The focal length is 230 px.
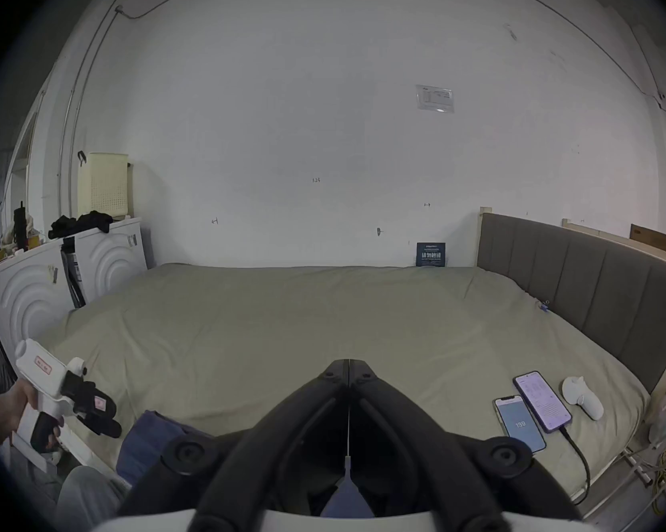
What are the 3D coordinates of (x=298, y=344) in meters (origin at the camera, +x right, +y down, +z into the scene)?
(-0.090, 0.198, 0.549)

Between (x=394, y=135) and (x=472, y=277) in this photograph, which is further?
(x=394, y=135)

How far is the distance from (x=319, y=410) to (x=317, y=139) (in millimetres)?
1261

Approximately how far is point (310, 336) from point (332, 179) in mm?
863

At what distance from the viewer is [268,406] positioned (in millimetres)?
360

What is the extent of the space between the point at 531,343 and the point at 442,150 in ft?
3.498

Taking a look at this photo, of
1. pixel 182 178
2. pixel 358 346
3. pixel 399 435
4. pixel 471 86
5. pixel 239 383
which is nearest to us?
pixel 399 435

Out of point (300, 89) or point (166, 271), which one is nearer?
point (300, 89)

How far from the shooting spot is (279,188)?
3.887 ft

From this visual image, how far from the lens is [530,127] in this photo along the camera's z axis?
0.914 m

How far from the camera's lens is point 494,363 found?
0.409 metres

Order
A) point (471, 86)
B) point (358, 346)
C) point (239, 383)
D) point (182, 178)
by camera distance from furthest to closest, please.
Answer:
point (182, 178)
point (471, 86)
point (358, 346)
point (239, 383)

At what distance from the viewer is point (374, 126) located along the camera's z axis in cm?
105.2

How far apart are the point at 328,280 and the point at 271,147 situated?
0.801m

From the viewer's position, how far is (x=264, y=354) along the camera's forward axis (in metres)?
0.508

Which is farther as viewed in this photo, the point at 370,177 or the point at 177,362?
the point at 370,177

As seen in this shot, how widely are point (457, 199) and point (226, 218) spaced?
1.353m

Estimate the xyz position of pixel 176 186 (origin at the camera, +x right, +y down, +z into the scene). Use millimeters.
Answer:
(-1040, -509, 1216)

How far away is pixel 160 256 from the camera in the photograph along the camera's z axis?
4.475ft

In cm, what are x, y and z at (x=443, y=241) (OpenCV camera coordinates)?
(63.4, -14.3, 119.7)

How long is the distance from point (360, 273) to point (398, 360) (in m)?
0.621

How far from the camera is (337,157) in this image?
1116 millimetres

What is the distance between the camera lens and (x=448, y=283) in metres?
0.871
